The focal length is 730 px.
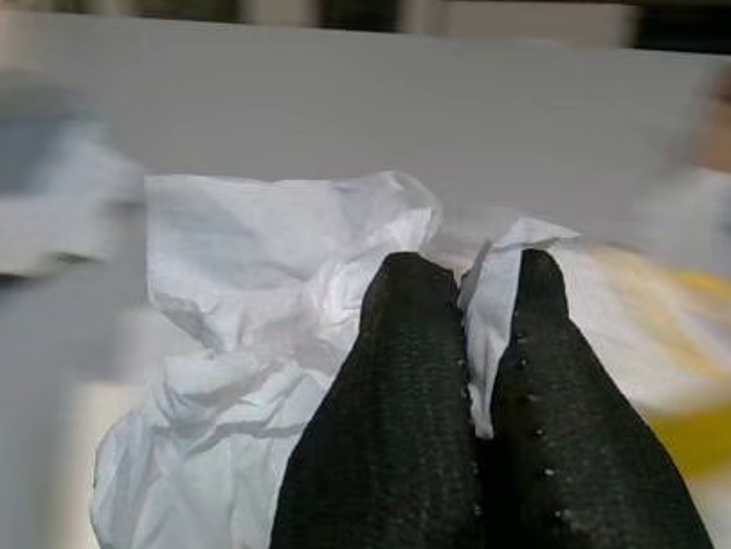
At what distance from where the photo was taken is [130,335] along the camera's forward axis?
27.7 centimetres

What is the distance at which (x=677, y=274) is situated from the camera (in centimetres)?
22.8

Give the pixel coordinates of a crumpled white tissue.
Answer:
(260, 342)

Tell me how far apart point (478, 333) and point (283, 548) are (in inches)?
1.17

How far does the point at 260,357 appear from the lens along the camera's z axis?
3.97 inches

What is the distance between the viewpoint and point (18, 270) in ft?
0.977

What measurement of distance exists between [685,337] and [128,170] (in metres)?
0.268

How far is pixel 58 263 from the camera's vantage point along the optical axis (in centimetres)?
31.2

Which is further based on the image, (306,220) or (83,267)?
(83,267)

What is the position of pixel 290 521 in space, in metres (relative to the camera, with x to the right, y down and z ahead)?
(-0.006, 0.020, 0.061)

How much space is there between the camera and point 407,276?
0.286ft

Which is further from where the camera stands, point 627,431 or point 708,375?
point 708,375

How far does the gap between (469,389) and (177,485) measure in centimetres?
3.7

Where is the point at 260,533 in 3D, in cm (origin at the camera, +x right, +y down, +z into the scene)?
(-1.2, 2.9, 8.4)

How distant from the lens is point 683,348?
18.5 cm

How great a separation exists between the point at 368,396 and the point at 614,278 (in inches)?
6.61

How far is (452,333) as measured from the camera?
2.98 inches
